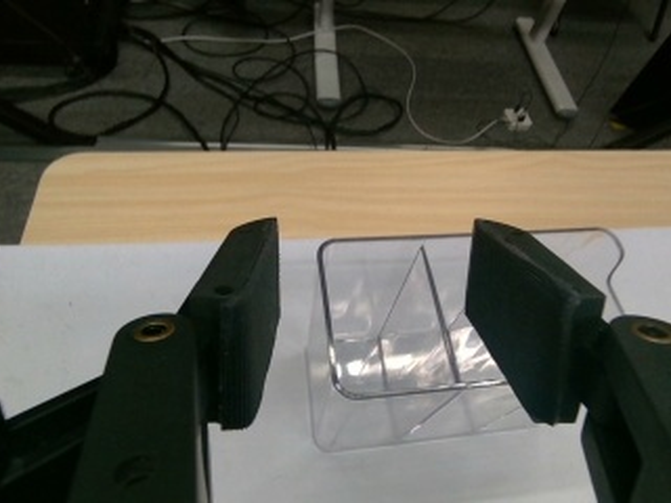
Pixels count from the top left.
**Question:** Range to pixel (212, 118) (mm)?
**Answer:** 1256 millimeters.

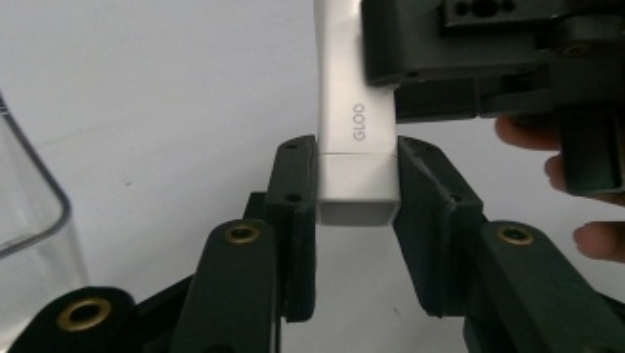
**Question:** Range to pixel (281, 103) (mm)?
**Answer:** 276 millimeters.

